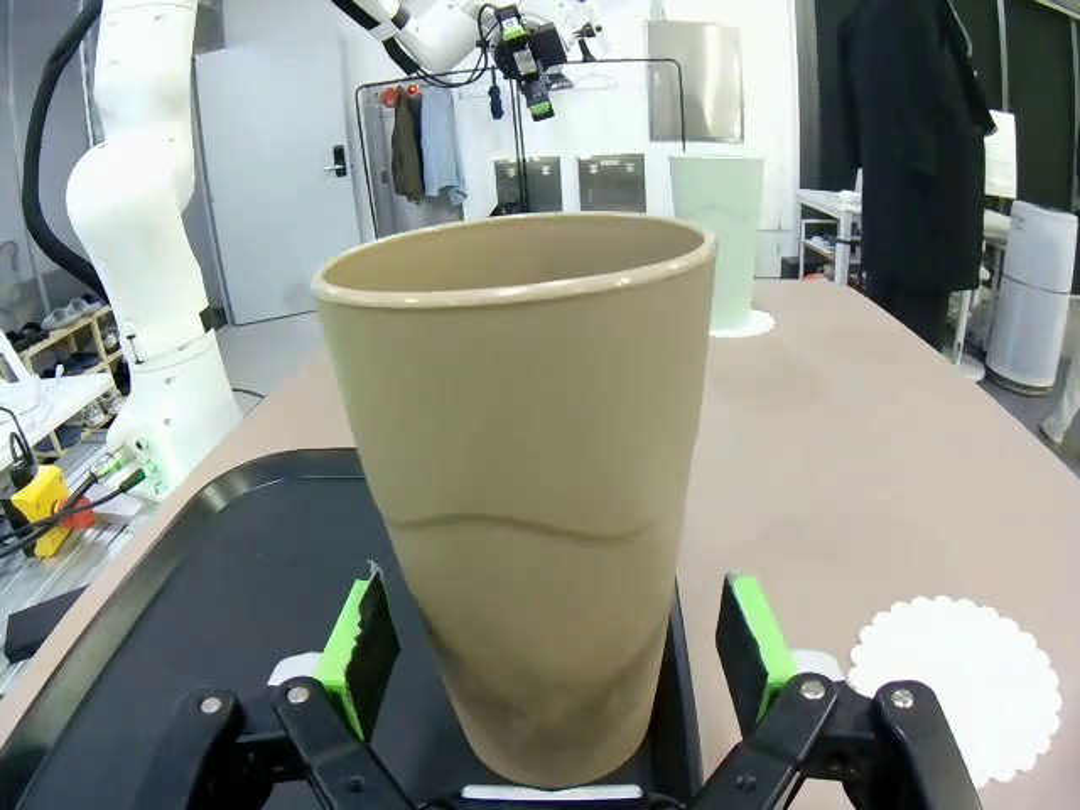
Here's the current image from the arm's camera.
estimated width of the cup (cm): 6.8
farther target (the cup, the bare coaster): bare coaster
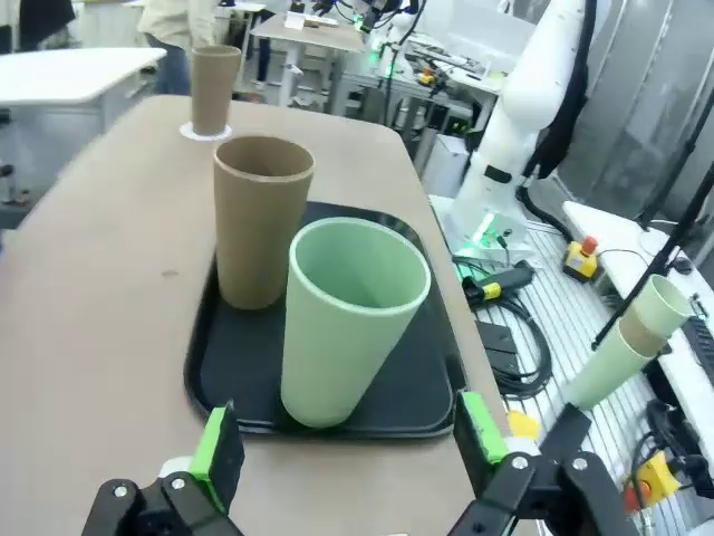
estimated width of the brown cup at (x=259, y=218) (cm): 7.2
farther target (the mint cup at (x=351, y=318), the brown cup at (x=259, y=218)): brown cup
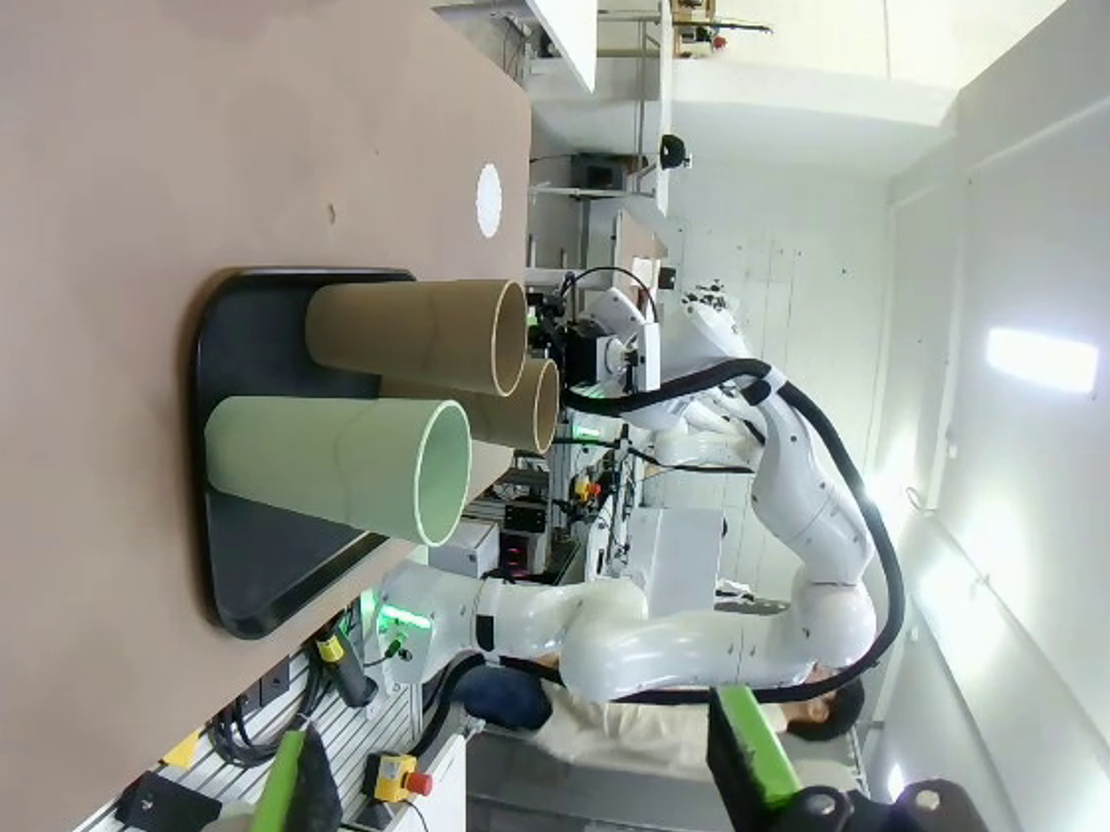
estimated width of the cups (cm): 7.1
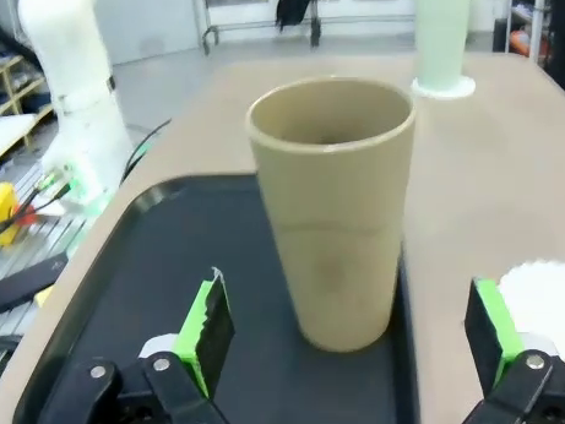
estimated width of the taupe cup (cm): 7.2
